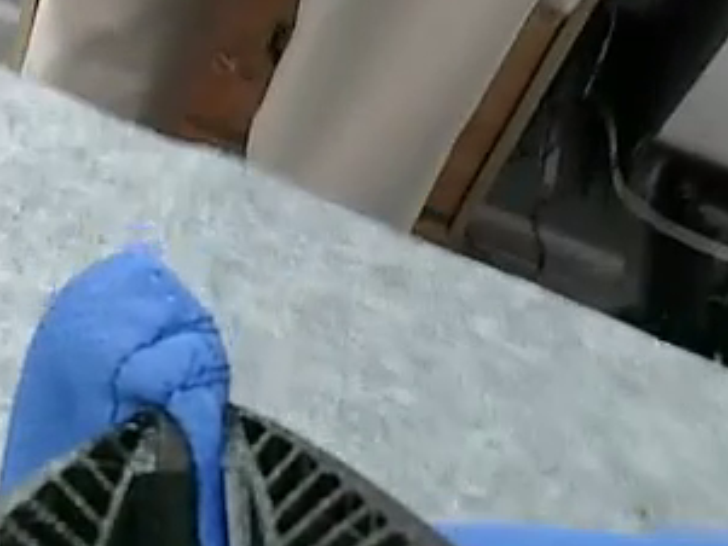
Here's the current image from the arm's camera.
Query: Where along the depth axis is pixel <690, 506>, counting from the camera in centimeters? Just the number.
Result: 31.4
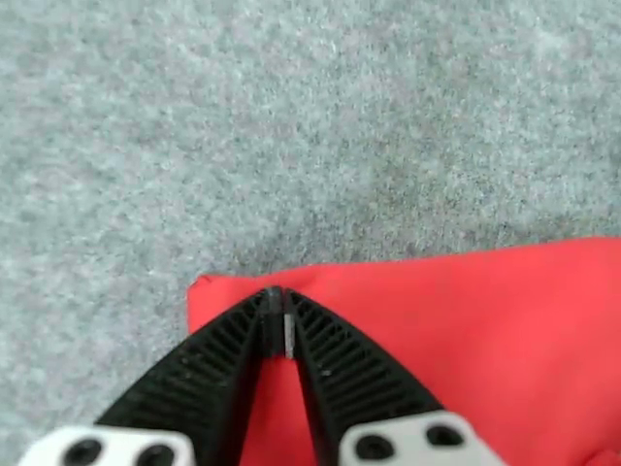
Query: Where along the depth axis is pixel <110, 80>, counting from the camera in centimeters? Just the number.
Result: 12.8
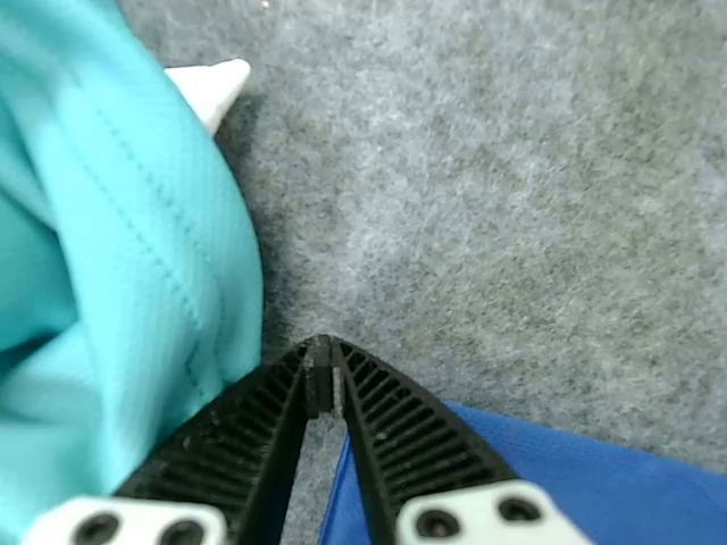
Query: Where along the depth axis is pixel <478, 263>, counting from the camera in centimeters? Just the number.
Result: 12.6
